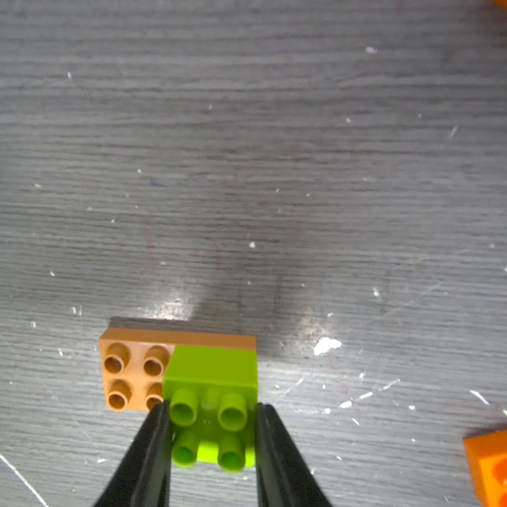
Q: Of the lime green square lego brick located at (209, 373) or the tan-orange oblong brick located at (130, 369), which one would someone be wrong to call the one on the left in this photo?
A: the lime green square lego brick
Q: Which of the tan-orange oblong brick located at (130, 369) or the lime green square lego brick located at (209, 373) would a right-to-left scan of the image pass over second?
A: the tan-orange oblong brick
